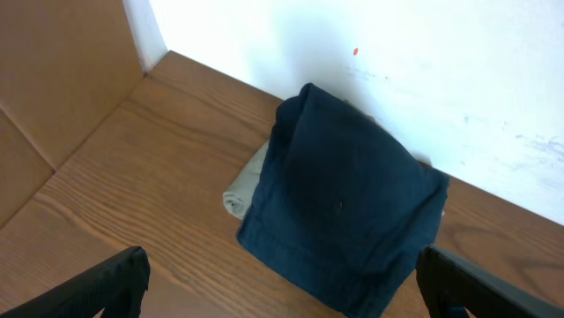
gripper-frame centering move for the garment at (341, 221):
8 centimeters right; 17 centimeters down
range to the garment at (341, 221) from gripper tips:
30 centimeters
